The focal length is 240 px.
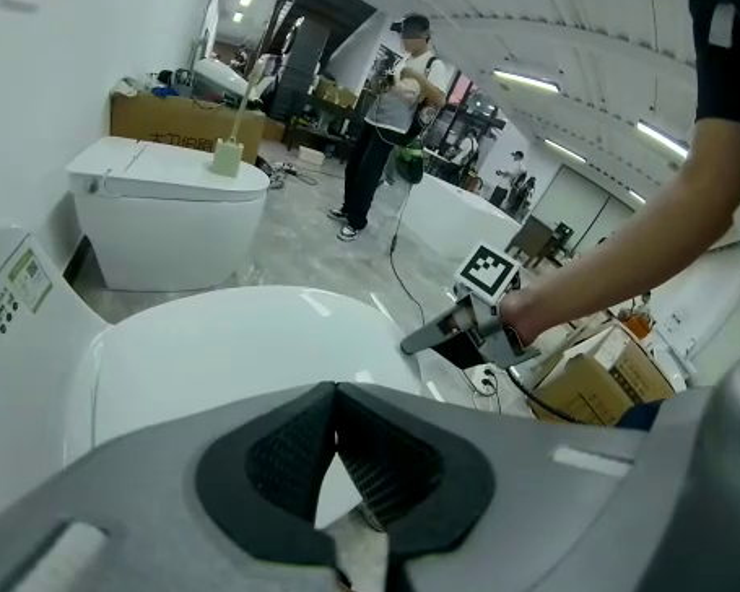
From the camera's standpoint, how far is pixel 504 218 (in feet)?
8.433

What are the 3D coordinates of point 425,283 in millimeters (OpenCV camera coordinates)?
(415, -87, 1843)

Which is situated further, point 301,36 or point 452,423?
point 301,36

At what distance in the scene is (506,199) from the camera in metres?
4.398

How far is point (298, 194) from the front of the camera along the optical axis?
2047 millimetres

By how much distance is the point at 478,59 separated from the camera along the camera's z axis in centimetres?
304.3

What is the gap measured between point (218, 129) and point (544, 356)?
2654mm

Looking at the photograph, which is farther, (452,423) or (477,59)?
(477,59)

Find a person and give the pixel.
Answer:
[392,113]

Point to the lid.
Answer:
[239,355]

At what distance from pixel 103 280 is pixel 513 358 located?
1.274 metres

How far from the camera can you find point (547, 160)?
419.8 centimetres

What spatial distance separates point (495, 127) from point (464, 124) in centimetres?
77.3

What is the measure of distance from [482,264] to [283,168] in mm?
2682

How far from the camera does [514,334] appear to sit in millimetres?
307

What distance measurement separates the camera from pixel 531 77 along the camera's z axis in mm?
2727

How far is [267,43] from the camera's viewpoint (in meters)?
2.844

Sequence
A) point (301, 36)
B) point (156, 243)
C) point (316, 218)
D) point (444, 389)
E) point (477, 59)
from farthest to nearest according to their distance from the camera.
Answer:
point (477, 59) > point (301, 36) > point (316, 218) > point (444, 389) > point (156, 243)

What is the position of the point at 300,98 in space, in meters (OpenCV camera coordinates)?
(-1.031, -3.138, 3.046)
